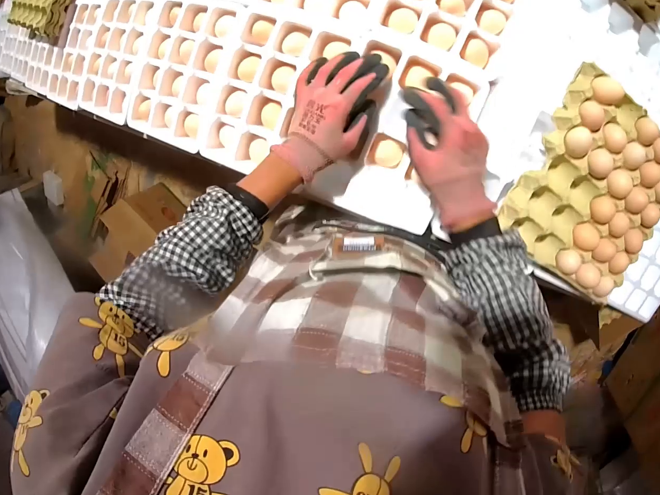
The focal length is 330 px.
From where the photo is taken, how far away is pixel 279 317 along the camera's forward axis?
0.620ft

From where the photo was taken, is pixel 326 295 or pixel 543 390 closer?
pixel 326 295

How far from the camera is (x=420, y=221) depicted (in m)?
0.436

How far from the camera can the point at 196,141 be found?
1.499ft

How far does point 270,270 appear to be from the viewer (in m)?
0.254

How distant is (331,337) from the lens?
0.176 meters

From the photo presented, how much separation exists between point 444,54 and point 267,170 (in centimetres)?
27.0

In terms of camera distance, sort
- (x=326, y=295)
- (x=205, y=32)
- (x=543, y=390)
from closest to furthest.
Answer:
(x=326, y=295)
(x=543, y=390)
(x=205, y=32)

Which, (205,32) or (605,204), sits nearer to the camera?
(605,204)

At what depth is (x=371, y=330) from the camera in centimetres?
18.8

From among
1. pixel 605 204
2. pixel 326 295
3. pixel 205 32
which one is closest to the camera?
pixel 326 295

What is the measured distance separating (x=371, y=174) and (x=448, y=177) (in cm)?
13.9

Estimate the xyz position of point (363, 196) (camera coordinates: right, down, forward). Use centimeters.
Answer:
(4.5, -6.9, 43.9)

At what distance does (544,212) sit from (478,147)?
0.545 feet

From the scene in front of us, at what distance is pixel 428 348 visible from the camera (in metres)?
0.189

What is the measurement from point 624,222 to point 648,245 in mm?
128

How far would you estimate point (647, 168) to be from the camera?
0.944 ft

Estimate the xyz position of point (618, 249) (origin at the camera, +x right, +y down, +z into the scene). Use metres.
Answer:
(0.437, 0.014, 0.351)

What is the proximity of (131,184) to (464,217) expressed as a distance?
64.40 inches

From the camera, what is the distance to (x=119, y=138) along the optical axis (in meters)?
1.929

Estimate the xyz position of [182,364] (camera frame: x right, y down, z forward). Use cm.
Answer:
(-8.6, 6.7, 16.4)

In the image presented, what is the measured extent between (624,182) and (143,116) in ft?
2.494

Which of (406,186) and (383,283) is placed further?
(406,186)
